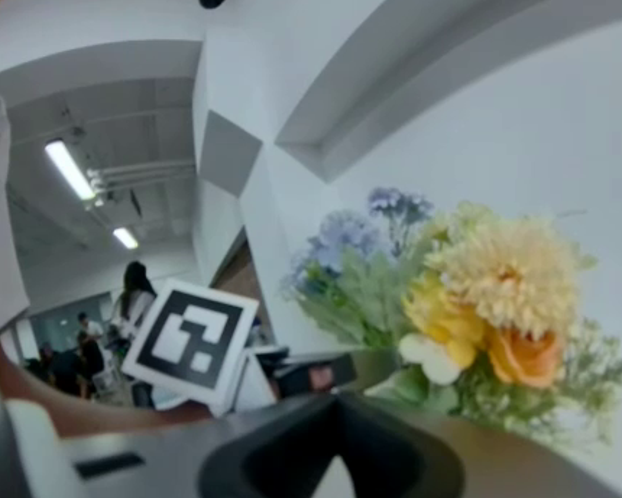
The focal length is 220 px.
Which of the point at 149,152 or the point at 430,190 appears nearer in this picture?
the point at 430,190

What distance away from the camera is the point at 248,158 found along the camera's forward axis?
2.515ft

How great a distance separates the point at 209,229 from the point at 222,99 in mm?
2026

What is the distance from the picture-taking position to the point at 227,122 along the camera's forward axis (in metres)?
0.644

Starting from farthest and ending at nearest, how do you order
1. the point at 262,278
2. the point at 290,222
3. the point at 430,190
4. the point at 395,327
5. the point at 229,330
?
the point at 262,278 → the point at 290,222 → the point at 430,190 → the point at 395,327 → the point at 229,330

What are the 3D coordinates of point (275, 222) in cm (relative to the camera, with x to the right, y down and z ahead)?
(-10.9, -8.3, 67.5)

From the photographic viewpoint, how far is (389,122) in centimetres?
49.7

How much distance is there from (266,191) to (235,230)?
831 mm

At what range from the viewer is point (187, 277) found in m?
5.083

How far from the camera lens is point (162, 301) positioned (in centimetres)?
12.0

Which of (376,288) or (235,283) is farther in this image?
(235,283)

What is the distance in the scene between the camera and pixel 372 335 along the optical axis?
17.4cm

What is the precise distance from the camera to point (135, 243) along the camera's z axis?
4.684 metres

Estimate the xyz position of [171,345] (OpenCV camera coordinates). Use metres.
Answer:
(-0.079, 0.050, 0.103)

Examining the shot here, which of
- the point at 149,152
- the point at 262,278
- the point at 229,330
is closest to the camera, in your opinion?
the point at 229,330

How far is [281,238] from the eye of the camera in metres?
0.658

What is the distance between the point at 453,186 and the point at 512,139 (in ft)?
0.475

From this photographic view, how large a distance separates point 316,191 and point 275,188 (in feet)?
0.442

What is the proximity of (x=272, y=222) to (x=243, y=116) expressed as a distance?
1.183 feet

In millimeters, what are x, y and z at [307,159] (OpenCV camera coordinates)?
(-15, -299, 724)

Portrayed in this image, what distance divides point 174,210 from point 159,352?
5.018 m

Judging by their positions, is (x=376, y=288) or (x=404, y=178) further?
(x=404, y=178)

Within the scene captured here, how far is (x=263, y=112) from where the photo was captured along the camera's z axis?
70.4cm
